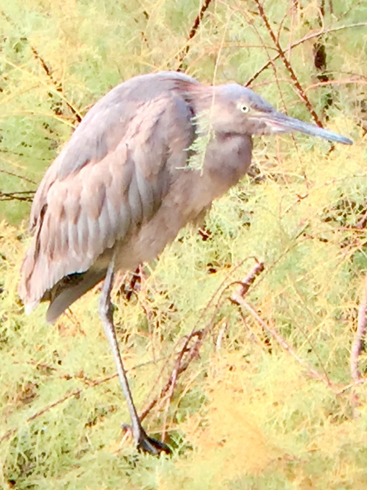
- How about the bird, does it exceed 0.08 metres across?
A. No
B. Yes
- B. Yes
